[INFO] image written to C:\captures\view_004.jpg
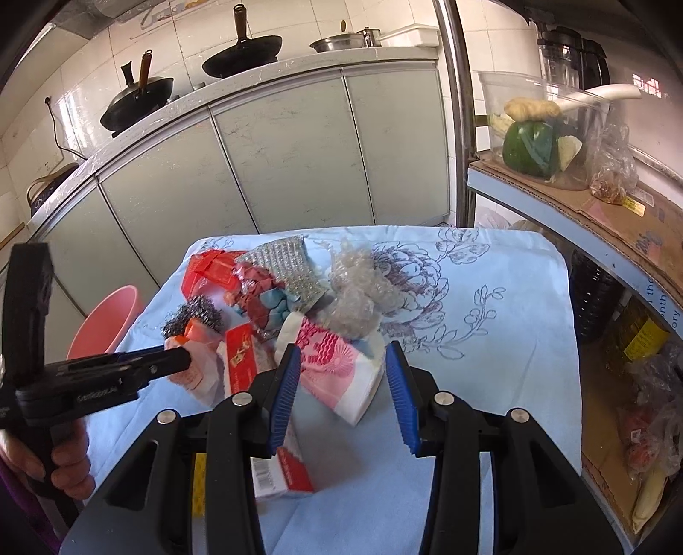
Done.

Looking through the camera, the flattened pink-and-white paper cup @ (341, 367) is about 6.7 inches away.
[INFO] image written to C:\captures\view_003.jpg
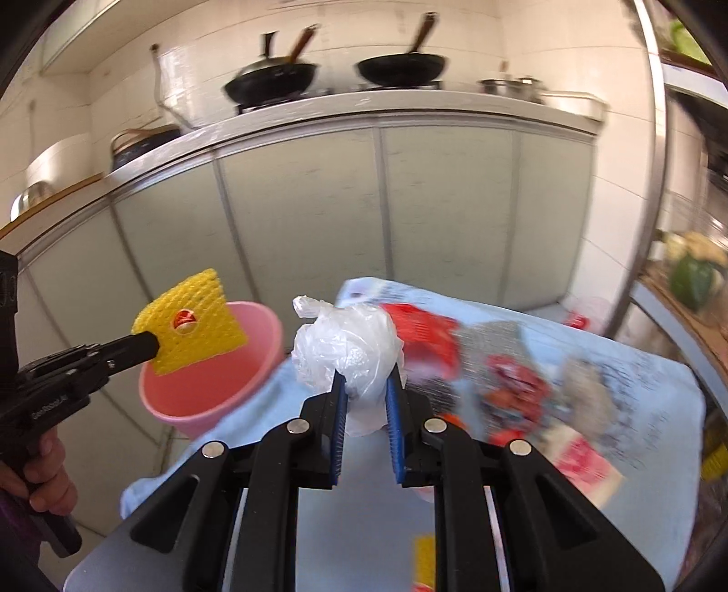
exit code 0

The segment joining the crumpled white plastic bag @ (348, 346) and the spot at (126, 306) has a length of 33.2 inches.
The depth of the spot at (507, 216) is 29.0 inches.
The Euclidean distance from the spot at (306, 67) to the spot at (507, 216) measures 30.0 inches.
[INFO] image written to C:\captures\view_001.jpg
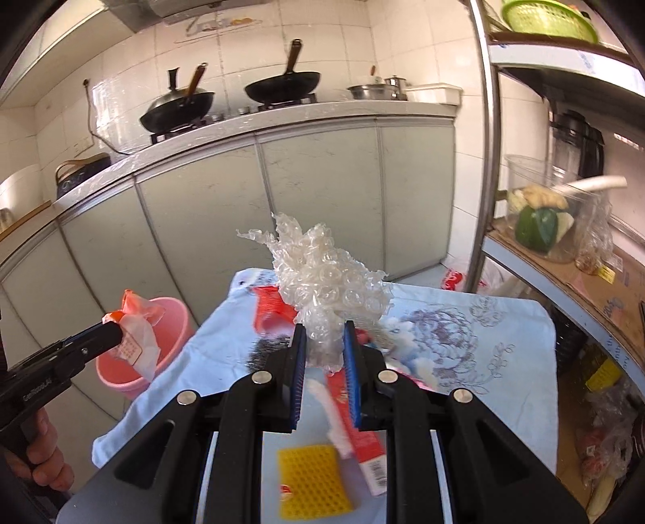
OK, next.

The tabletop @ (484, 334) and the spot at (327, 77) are 53.1 inches apart.
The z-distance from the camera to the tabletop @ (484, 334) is 10.6 inches.
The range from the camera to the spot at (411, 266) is 42.8 inches.
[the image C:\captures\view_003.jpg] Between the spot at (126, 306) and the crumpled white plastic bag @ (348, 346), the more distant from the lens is the spot at (126, 306).
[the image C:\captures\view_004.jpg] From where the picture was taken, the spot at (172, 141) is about 20.7 inches away.
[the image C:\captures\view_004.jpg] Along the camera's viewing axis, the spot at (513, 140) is 10.9 inches out.
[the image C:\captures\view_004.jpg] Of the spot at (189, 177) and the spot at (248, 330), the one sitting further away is the spot at (189, 177).
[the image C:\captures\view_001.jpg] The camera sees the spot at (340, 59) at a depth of 39.2 inches.
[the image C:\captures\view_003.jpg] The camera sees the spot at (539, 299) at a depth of 37.6 inches.
